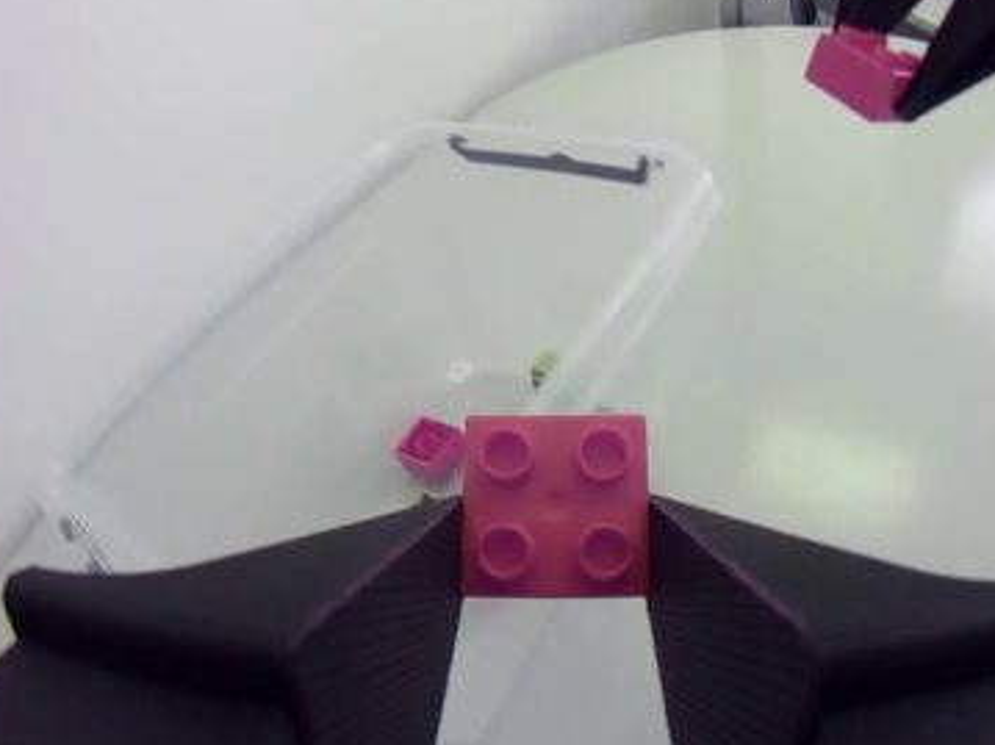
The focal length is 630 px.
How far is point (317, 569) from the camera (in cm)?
6.0
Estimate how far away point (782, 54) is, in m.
0.767
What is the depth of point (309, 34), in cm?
53.8
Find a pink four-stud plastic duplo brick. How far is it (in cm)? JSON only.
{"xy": [555, 502], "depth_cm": 10.0}
